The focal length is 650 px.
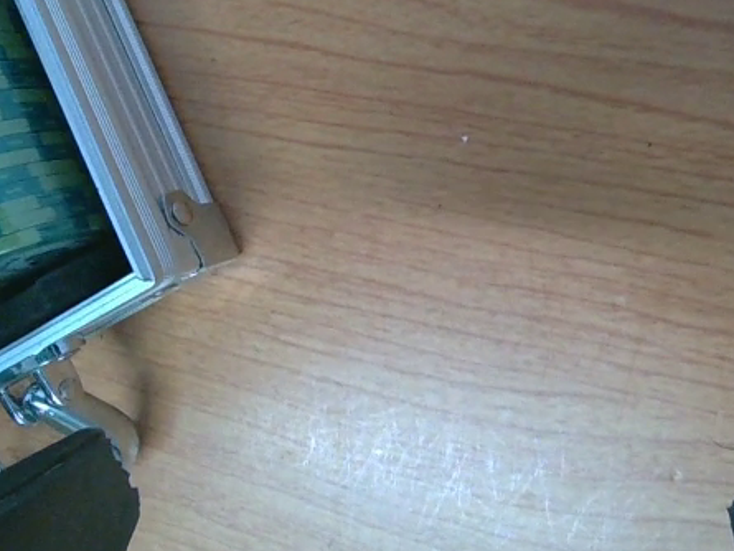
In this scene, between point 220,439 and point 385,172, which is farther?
point 220,439

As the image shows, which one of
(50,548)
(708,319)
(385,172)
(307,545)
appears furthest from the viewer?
(307,545)

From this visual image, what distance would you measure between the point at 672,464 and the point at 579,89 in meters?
0.080

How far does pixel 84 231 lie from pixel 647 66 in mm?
124

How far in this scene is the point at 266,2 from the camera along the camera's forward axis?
15.2 centimetres

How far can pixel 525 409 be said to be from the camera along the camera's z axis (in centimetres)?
14.4

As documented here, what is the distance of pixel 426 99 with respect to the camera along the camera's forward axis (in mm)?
140

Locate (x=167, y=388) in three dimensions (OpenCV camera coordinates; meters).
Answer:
(-0.055, 0.031, 0.186)

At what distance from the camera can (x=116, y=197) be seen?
13.9 cm

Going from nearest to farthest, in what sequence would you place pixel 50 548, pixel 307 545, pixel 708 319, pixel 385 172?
pixel 50 548
pixel 708 319
pixel 385 172
pixel 307 545

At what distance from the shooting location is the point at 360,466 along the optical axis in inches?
6.47

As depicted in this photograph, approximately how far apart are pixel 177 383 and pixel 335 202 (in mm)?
71

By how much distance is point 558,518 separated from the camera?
14.5 cm

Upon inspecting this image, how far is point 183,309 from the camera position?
17.8cm

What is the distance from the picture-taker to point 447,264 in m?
0.145

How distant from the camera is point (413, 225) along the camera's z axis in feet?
0.481

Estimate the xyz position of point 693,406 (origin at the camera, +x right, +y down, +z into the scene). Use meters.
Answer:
(0.067, 0.027, 0.128)

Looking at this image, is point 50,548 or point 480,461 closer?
point 50,548

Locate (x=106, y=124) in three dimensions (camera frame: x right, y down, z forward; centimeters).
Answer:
(-5.6, -3.3, 14.3)

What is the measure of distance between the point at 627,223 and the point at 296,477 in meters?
0.105

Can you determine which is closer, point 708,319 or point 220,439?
point 708,319

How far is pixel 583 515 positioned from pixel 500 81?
9.7cm

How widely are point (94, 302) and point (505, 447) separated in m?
0.096
